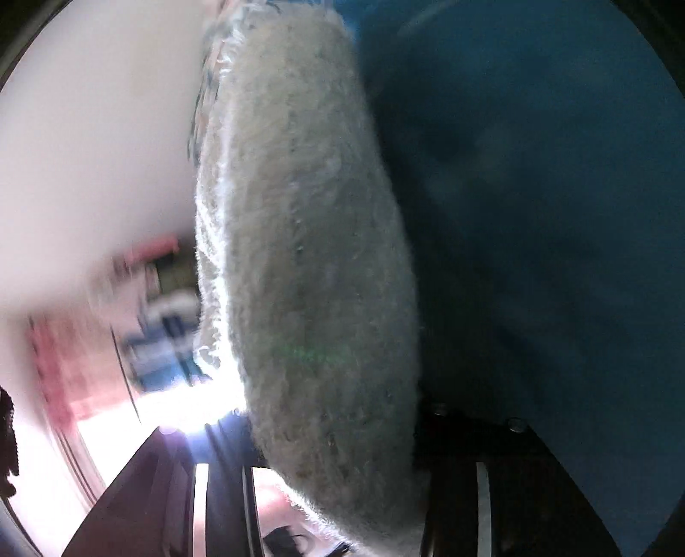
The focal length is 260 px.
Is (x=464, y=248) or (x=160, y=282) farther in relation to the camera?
(x=160, y=282)

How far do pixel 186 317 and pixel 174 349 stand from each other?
0.233 metres

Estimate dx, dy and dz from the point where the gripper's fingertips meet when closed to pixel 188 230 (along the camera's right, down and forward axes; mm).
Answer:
(-1037, -432, 1418)

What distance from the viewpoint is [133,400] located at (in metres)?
1.361

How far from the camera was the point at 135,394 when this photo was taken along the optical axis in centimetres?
138.5

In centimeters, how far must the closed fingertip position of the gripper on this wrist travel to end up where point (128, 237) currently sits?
180.3

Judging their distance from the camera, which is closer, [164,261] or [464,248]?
[464,248]

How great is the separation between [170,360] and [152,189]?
1.086 metres

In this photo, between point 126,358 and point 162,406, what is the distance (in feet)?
1.429

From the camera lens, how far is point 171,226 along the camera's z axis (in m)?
1.418

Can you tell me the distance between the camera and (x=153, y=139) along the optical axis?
733 millimetres

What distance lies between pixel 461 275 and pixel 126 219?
1.665 metres

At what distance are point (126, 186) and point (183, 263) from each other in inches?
28.99

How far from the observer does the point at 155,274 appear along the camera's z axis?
142.0cm

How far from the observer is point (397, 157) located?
2.79 inches

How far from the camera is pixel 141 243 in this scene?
1396 millimetres

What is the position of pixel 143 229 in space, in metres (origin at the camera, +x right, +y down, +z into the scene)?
(-1.232, -0.365, 1.273)

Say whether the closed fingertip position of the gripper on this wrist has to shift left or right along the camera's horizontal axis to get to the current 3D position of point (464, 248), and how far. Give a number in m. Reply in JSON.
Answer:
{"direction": "right", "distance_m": 0.031}

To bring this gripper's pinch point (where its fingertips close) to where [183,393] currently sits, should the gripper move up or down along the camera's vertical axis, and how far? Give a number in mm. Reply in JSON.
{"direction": "down", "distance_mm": 696}

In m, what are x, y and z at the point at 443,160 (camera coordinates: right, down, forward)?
(0.027, -0.034, 0.061)

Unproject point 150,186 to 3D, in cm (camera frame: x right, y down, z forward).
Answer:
(-94.0, -50.3, 98.2)

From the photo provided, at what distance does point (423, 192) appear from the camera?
6.8 cm

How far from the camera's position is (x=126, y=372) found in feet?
4.475

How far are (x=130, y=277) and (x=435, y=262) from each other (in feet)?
6.540
